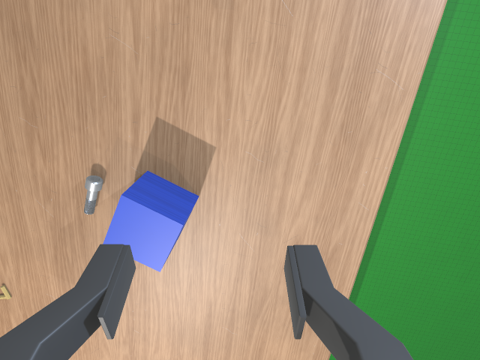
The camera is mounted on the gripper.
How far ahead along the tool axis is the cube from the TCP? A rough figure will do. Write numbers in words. Eleven centimetres
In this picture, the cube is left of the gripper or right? Left
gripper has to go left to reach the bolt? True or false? True
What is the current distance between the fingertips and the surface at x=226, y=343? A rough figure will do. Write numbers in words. Thirty centimetres
